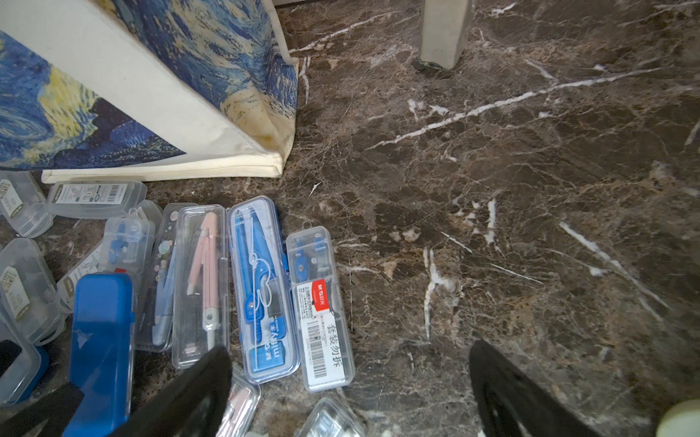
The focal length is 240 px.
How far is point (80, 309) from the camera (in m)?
0.225
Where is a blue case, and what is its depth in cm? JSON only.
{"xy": [100, 370], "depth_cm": 21.8}
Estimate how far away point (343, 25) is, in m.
0.319
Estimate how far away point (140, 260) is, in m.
0.248
